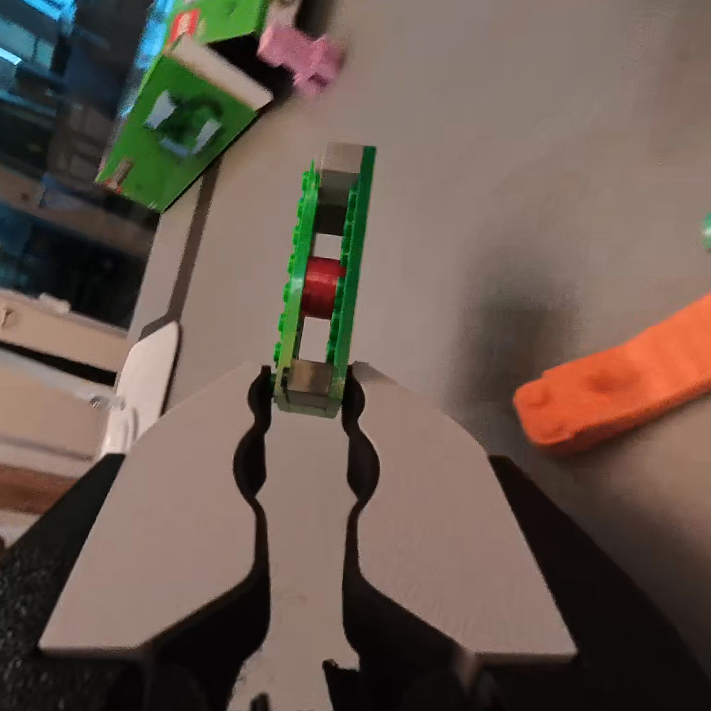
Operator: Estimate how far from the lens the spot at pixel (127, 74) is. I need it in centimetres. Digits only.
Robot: 356.4
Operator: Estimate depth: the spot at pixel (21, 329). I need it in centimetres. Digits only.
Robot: 327.3
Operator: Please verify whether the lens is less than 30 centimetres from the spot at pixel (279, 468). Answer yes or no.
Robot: yes
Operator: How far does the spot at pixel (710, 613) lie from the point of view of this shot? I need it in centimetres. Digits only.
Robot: 9.1
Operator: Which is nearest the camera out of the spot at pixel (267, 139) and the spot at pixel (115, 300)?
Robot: spot at pixel (267, 139)
